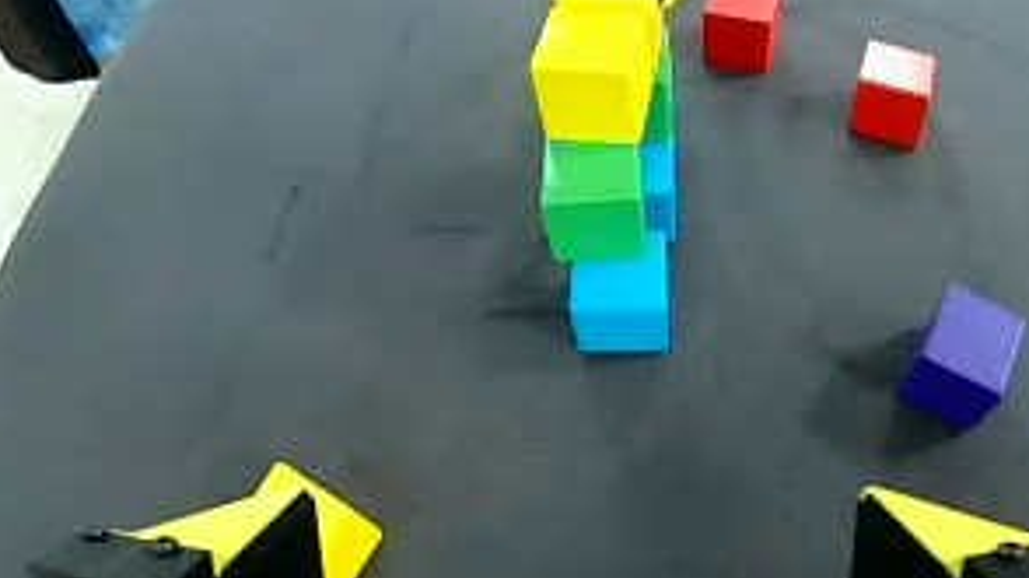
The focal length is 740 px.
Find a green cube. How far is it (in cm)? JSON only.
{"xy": [593, 180], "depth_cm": 21.8}
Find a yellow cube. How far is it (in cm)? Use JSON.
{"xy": [593, 57], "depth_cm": 20.6}
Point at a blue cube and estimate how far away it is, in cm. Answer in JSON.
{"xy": [624, 299], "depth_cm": 22.8}
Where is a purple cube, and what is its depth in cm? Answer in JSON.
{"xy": [957, 380], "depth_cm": 20.1}
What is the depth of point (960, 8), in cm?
34.1
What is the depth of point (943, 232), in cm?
26.3
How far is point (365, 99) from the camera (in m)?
0.344
